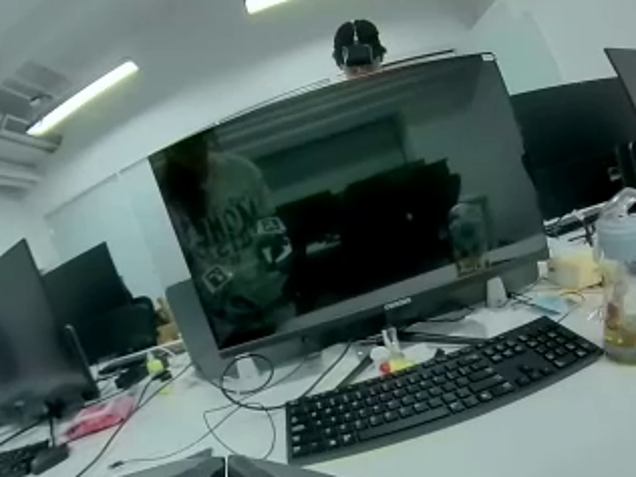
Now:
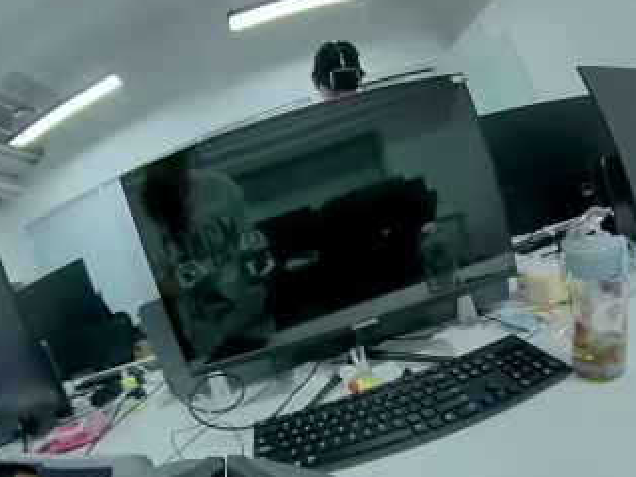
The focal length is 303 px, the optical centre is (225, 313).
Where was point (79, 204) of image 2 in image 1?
[98, 191]
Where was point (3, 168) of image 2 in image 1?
[20, 157]
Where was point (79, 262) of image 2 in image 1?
[103, 246]
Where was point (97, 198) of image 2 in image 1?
[116, 184]
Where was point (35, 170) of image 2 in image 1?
[52, 158]
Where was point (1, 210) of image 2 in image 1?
[19, 199]
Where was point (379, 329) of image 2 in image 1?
[410, 309]
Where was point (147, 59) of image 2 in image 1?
[163, 44]
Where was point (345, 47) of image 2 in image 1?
[363, 25]
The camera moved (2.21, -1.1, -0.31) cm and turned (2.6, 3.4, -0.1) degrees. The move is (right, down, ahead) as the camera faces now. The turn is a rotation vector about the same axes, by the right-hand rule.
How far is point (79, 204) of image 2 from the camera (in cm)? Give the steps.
In image 1: (98, 191)
Lens distortion: too large to triangulate
Estimated depth ≈ 308.2 cm
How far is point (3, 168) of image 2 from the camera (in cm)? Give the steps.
In image 1: (20, 157)
Lens distortion: too large to triangulate
Estimated depth ≈ 283.5 cm
